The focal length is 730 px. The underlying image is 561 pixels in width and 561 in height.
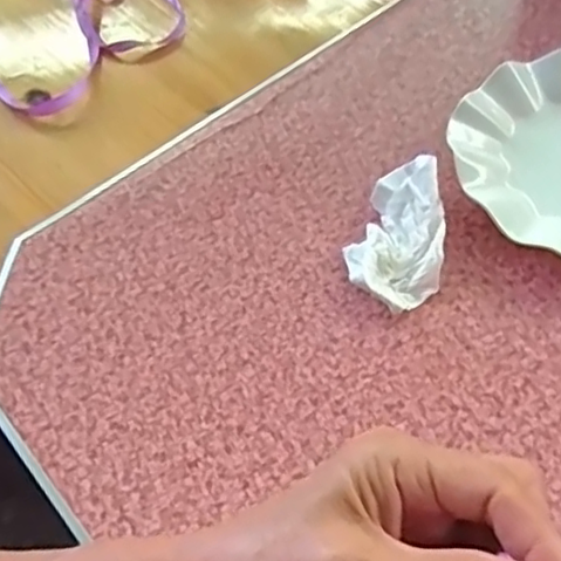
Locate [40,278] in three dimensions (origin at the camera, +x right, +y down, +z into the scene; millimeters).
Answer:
(-150, -3, 484)

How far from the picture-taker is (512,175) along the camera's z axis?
1.584ft

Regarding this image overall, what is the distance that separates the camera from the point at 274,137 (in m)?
0.525

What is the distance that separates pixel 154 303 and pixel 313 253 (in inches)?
4.07

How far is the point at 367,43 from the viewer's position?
1.857 ft

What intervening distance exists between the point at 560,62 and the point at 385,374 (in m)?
0.270

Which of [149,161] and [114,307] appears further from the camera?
[149,161]

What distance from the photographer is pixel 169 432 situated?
0.420 meters

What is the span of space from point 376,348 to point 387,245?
6.7 cm

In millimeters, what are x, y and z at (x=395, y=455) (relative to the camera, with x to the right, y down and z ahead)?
(40, 60, 255)

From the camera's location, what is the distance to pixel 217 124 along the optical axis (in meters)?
0.537

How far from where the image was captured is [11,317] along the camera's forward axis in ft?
1.542

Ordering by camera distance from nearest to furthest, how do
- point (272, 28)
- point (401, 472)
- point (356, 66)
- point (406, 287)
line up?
1. point (401, 472)
2. point (406, 287)
3. point (356, 66)
4. point (272, 28)

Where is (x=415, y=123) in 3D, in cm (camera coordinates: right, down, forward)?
(9.8, -11.4, 52.2)

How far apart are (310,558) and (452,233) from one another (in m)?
0.275

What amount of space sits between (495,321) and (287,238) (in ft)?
0.469

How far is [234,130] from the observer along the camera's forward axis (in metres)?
0.530

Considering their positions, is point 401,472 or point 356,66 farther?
point 356,66

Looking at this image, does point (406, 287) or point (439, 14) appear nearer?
point (406, 287)

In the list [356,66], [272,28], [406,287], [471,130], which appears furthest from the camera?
[272,28]

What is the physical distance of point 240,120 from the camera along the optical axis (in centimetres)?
53.4

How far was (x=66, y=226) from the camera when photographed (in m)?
0.502

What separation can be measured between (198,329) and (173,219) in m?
0.087
